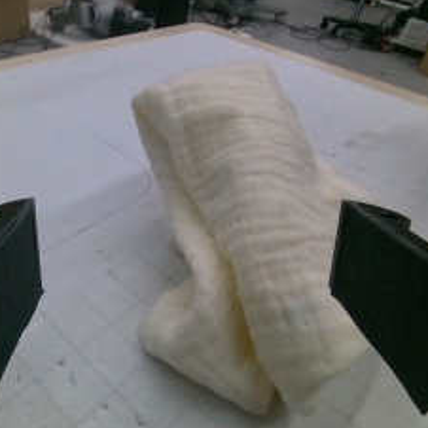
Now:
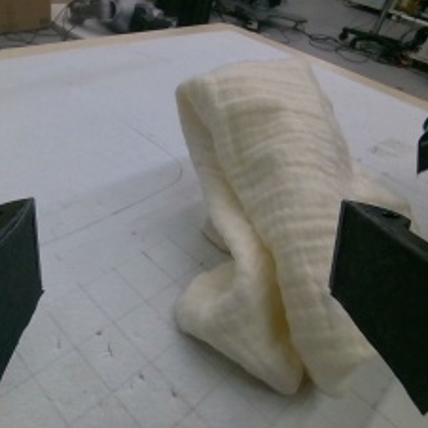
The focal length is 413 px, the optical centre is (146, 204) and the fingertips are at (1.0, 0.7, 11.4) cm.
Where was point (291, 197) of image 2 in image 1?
[248, 208]
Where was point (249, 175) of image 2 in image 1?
[208, 186]
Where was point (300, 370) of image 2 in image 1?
[269, 388]
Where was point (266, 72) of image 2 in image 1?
[222, 78]
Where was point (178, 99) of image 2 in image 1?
[135, 111]
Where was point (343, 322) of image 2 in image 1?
[306, 338]
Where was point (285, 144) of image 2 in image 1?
[241, 153]
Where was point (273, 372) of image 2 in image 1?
[241, 392]
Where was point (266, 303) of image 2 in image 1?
[229, 321]
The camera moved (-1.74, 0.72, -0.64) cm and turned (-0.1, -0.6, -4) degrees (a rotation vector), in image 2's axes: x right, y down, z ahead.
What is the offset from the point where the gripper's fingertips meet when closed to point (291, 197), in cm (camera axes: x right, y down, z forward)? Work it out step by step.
Match in image 1: (248, 208)
Lens distortion: small
Without the rotation = (248, 208) rotated by (0.1, 0.6, 4) degrees = (252, 215)
Shift in x = 252 - 291 = -39 px
Pixels from centre = 252 - 146 = 106 px
Depth = (focal length × move right - pixels from centre × move ahead) / shift = (413 × (-1.74) - 106 × (-0.64)) / (-39) = (-718.62 - (-67.84)) / (-39) = -650.78 / (-39) = 16.7 cm
Right of the camera = (x - centre x) × depth / focal length = (291 - 146) × 16.7 / 413 = 5.9 cm
Down from the camera = (y - centre y) × depth / focal length = (197 - 204) × 16.7 / 413 = -0.3 cm
From the fingertips = (right, down, depth) - fingertips = (5.9, -0.3, 16.7) - (1.0, 0.7, 11.4) = (4.9, -1.0, 5.3) cm
Between the fingers? no
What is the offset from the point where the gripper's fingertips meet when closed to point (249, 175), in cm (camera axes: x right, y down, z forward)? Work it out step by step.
Match in image 1: (208, 186)
Lens distortion: small
Without the rotation = (208, 186) rotated by (0.1, 0.6, 4) degrees = (214, 190)
Shift in x = 214 - 249 = -35 px
Pixels from centre = 214 - 146 = 68 px
Depth = (focal length × move right - pixels from centre × move ahead) / shift = (413 × (-1.74) - 68 × (-0.64)) / (-35) = (-718.62 - (-43.52)) / (-35) = -675.1 / (-35) = 19.3 cm
Right of the camera = (x - centre x) × depth / focal length = (249 - 146) × 19.3 / 413 = 4.8 cm
Down from the camera = (y - centre y) × depth / focal length = (175 - 204) × 19.3 / 413 = -1.4 cm
From the fingertips = (right, down, depth) - fingertips = (4.8, -1.4, 19.3) - (1.0, 0.7, 11.4) = (3.8, -2.1, 7.9) cm
Between the fingers? no
